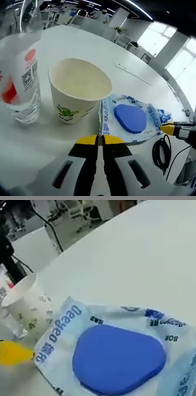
Need the camera-distance difference: pixel (82, 250) minus pixel (63, 329).
A) 29.3 cm B) 16.7 cm
Answer: A) 29.3 cm
what is distance of the paper cup at (30, 309) to the camera
A) 13.9 cm B) 25.7 cm
Answer: B) 25.7 cm
What distance is pixel (156, 391) from the camera at?
A) 5.9 cm B) 3.8 cm C) 9.2 cm D) 14.4 cm
Answer: D) 14.4 cm
Is pixel (160, 388) or pixel (70, 371) the nearer one?
A) pixel (70, 371) B) pixel (160, 388)
Answer: B) pixel (160, 388)
Say the depth of pixel (132, 312).
A) 22.6 cm B) 34.7 cm
Answer: A) 22.6 cm
Give me the depth of pixel (92, 388).
A) 31.2 cm B) 17.3 cm
Answer: B) 17.3 cm
